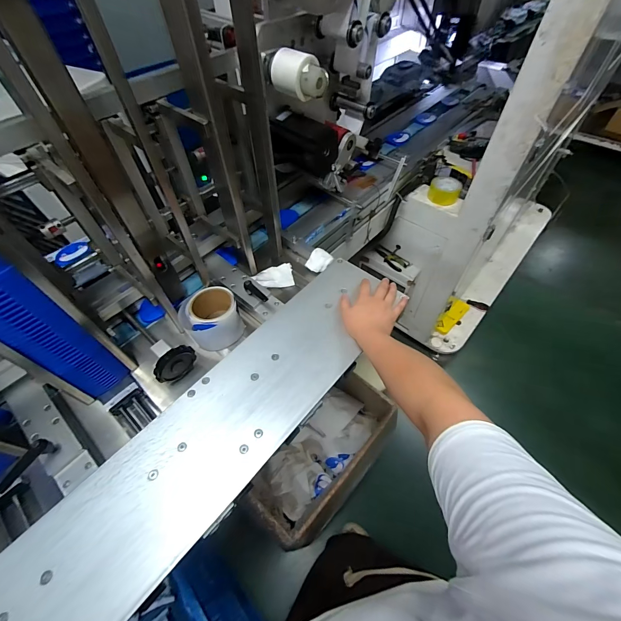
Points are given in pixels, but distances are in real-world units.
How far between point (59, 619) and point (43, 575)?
2.23 inches

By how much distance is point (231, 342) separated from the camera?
60.4cm

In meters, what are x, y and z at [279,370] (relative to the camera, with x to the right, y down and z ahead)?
(-0.054, 0.105, 0.543)

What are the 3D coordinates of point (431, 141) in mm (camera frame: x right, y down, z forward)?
(416, -580, 1071)

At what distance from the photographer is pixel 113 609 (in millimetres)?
361

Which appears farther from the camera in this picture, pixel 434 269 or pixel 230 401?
pixel 434 269

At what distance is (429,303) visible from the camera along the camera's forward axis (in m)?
1.29

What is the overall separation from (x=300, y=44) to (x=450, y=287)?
0.90 meters

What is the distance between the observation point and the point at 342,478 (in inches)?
37.36

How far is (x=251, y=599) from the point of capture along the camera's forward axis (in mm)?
1011

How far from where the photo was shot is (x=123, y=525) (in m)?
0.41

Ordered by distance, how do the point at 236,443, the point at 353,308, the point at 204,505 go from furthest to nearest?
the point at 353,308
the point at 236,443
the point at 204,505

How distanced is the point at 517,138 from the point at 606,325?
1.30 m

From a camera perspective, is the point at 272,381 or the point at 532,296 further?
the point at 532,296

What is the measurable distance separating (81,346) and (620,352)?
207.1 centimetres

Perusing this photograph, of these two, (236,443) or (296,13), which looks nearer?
(236,443)

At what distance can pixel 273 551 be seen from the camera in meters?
1.10

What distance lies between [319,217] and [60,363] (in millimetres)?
654

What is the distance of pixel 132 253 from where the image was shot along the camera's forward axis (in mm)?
473

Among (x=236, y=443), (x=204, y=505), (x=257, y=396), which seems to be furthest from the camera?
(x=257, y=396)

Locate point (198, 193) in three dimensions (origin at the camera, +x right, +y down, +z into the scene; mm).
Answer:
(-237, -249, 663)

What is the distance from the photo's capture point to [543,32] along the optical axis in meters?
0.63

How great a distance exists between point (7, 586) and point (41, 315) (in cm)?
33.3
